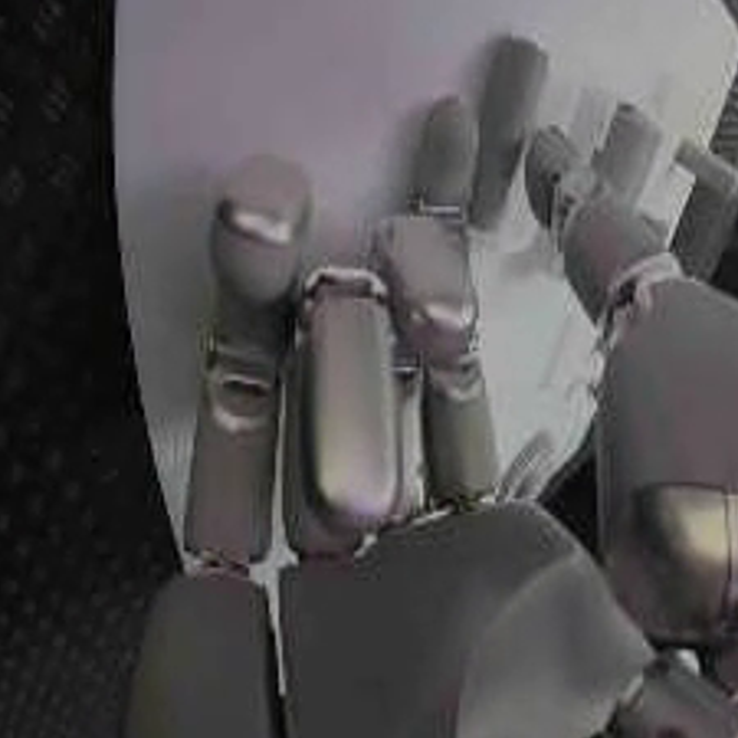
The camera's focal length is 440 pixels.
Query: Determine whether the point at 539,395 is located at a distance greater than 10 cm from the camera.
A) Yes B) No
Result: A
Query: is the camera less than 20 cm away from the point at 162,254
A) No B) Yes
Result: B
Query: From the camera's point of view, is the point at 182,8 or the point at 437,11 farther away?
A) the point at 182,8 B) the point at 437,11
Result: B
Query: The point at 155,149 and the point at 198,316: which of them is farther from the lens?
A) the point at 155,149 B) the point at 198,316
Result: B
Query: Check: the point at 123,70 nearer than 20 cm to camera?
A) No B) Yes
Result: B
